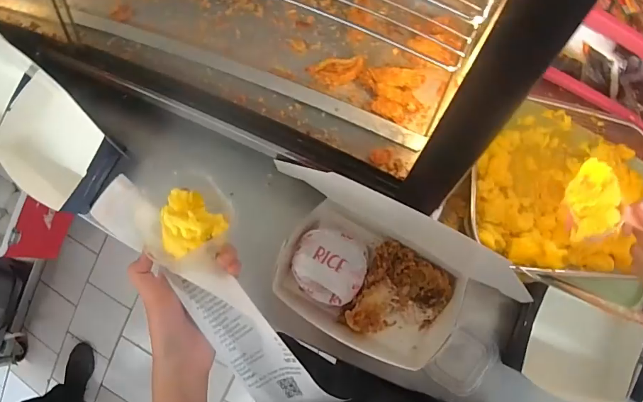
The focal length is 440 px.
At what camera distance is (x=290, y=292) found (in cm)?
48.0

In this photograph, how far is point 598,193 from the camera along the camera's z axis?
0.29 meters

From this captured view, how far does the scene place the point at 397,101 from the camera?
396mm

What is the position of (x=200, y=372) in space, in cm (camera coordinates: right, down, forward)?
(-10.1, 14.1, 33.3)

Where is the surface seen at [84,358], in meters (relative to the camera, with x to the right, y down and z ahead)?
(-0.852, 0.549, 1.319)

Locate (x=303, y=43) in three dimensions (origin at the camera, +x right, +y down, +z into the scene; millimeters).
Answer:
(-19, -163, 429)

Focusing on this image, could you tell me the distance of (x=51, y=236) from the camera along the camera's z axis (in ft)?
3.76

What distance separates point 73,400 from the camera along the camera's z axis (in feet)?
4.04

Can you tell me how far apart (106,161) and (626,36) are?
0.64 meters

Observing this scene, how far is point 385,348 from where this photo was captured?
1.559 feet

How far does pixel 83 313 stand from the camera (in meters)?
1.32

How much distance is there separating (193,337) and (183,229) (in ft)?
0.29

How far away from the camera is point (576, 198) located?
30.1 centimetres

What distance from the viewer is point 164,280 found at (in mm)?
334
